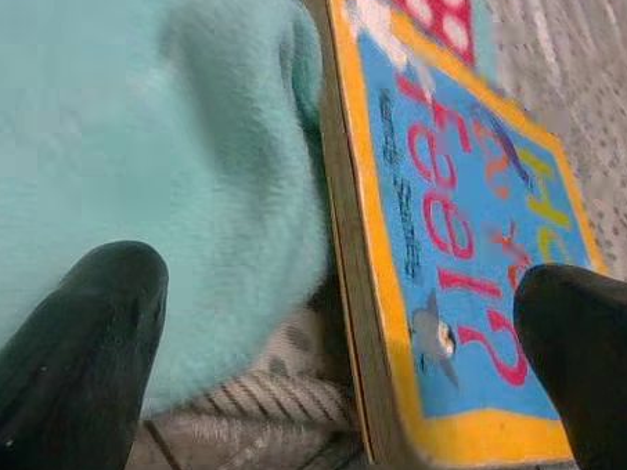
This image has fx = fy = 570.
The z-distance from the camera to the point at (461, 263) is sixteen centimetres.
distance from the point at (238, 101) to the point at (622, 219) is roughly twenty-six centimetres
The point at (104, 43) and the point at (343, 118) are six centimetres apart.
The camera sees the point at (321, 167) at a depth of fourteen centimetres.
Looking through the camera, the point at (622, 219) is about thirty-one centimetres away.
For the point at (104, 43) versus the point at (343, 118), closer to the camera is the point at (104, 43).
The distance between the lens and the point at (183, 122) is twelve centimetres.
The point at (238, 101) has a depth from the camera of twelve centimetres.
